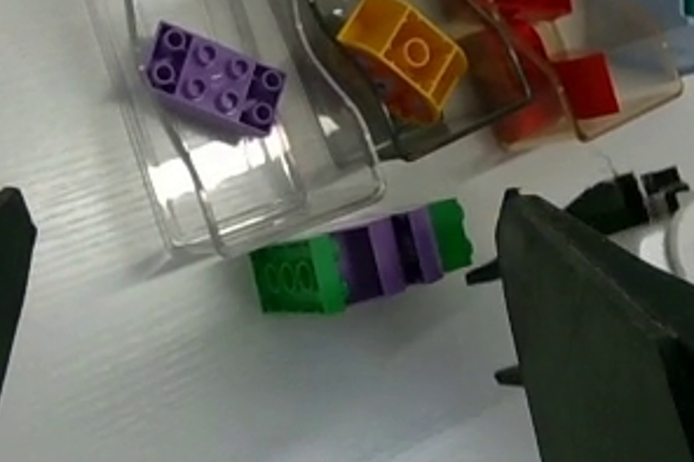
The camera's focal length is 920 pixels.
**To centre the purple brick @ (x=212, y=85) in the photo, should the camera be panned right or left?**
left

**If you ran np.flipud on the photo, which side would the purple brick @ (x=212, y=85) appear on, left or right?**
left

